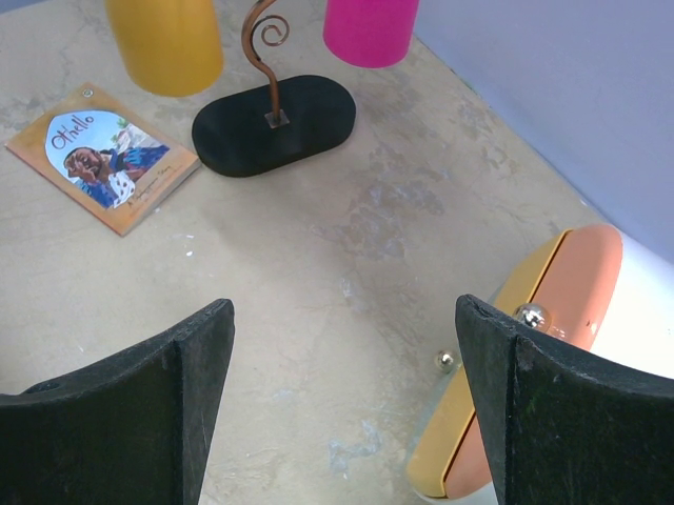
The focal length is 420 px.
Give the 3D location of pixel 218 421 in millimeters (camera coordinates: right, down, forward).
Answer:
(-123, 160, 402)

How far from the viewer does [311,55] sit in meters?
0.619

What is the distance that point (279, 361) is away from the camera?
43.2 centimetres

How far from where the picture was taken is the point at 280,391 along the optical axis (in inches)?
16.54

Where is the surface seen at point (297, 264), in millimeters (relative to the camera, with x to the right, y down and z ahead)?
(-54, 8, 479)

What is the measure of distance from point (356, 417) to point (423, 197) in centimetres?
28.2

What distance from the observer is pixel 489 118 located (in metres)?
0.607

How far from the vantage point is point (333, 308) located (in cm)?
46.2

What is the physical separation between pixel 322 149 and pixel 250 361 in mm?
282

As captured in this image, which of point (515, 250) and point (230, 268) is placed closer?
point (230, 268)

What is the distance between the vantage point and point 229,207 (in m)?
0.499

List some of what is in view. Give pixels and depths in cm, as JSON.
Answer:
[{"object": "table", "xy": [349, 210], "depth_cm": 51.5}, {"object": "picture card", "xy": [102, 158], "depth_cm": 50.1}]

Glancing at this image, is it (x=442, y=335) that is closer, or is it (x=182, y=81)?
(x=182, y=81)

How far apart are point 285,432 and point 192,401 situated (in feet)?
1.065

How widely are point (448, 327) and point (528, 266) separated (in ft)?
0.454

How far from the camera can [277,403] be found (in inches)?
16.34

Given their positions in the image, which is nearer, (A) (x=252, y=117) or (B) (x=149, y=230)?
(B) (x=149, y=230)

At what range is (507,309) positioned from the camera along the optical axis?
1.074ft
